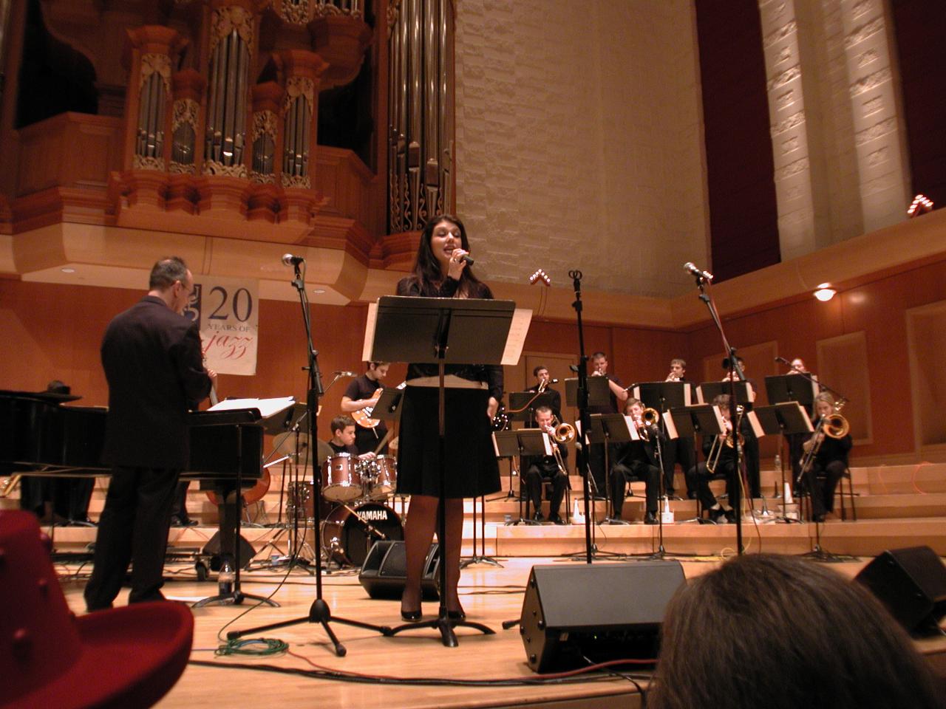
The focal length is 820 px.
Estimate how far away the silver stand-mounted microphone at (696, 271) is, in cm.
425.8
